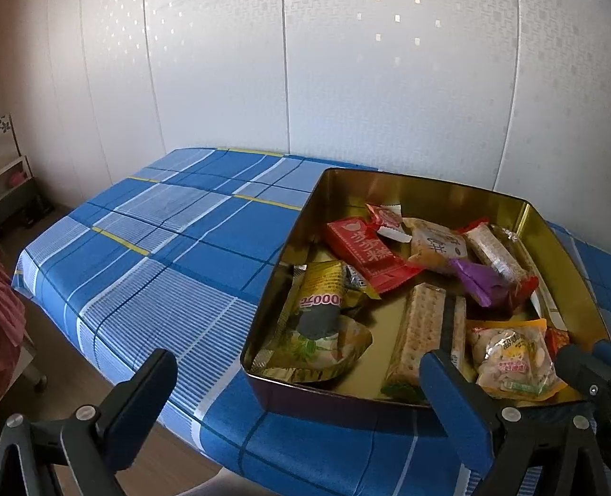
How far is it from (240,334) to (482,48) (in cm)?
49.1

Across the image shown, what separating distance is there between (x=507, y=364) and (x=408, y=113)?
39.9 centimetres

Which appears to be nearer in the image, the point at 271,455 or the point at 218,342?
the point at 271,455

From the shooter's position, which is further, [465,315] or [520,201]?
[520,201]

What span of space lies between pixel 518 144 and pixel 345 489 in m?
0.498

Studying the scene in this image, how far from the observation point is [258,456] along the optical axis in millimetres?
137

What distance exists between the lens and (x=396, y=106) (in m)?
0.418

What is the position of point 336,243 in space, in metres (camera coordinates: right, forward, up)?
(0.029, 0.272, 0.004)

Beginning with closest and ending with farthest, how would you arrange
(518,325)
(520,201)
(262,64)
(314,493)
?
(314,493), (518,325), (520,201), (262,64)

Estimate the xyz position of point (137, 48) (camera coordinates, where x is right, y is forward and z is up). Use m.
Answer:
(-0.417, 0.520, 0.518)

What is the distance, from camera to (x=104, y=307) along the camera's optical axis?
0.732ft

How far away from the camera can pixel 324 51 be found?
40.7 centimetres

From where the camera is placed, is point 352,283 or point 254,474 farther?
point 352,283

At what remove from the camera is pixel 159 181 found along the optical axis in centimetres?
46.9

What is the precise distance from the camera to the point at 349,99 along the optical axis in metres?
0.442

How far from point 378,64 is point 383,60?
1.1 centimetres

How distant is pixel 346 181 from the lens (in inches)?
13.47

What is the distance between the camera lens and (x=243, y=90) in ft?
1.657

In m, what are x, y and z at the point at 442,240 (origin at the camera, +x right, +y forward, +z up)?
(0.130, 0.257, 0.008)

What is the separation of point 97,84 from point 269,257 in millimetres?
884

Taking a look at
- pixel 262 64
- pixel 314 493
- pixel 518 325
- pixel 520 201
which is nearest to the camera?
pixel 314 493

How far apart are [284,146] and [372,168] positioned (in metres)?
0.179

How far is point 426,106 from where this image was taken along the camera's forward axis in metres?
0.396
